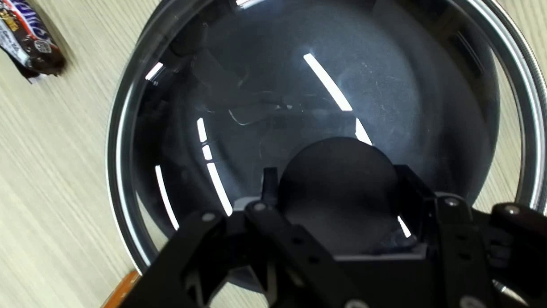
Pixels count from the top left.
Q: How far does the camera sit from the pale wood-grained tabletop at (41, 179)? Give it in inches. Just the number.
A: 12.8
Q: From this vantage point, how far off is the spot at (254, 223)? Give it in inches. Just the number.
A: 4.3
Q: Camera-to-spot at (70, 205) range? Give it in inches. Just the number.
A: 13.0
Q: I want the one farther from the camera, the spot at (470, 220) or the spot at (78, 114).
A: spot at (78, 114)
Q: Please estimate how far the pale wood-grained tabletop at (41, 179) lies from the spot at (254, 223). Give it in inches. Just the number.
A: 12.2
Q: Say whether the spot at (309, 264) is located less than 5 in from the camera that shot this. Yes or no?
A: yes
